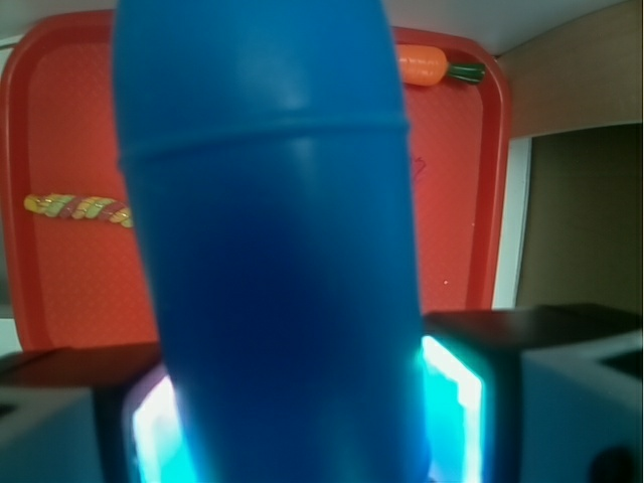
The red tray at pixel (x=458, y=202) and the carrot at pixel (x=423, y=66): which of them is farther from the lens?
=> The red tray.
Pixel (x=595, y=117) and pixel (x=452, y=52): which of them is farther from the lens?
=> Pixel (x=452, y=52).
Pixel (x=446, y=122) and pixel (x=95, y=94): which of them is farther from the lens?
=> Pixel (x=446, y=122).
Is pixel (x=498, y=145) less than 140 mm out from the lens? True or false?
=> False.
